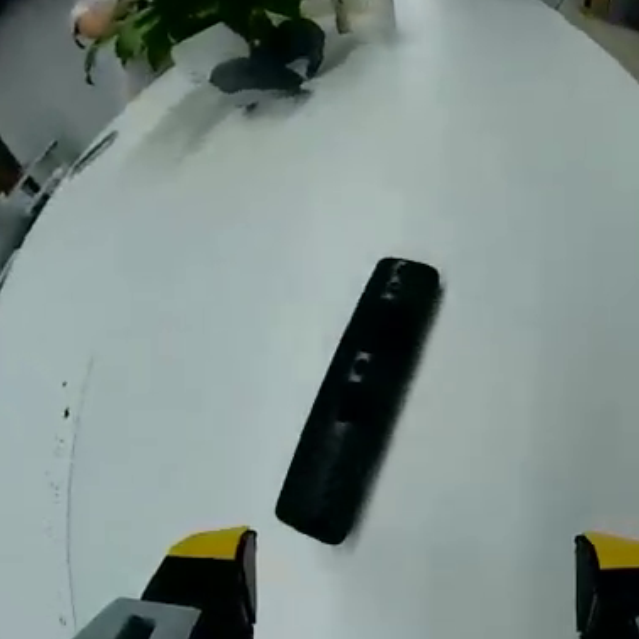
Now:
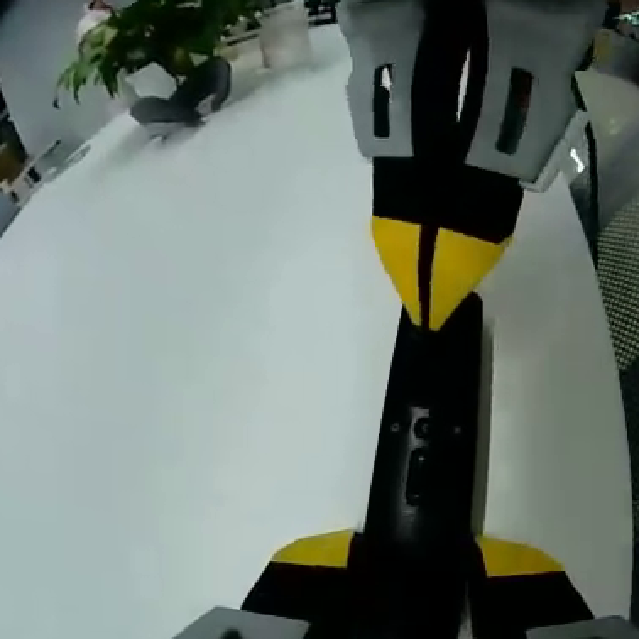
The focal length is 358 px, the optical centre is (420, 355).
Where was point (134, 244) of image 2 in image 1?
[325, 247]
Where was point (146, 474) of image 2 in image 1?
[525, 532]
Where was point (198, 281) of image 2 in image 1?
[493, 305]
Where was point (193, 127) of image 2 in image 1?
[290, 94]
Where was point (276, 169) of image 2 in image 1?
[491, 166]
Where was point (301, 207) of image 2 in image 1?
[562, 221]
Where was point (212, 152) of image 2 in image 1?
[366, 132]
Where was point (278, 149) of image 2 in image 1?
[469, 138]
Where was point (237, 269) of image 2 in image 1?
[538, 293]
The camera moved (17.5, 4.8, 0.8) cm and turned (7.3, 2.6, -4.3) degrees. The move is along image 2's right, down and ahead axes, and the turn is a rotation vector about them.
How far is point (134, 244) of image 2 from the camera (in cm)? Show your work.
In image 1: (325, 247)
Lens distortion: too large to triangulate
Depth by eye ≈ 22.1 cm
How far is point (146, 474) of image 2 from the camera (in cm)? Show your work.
In image 1: (525, 532)
Lens distortion: too large to triangulate
Depth by eye ≈ 13.3 cm
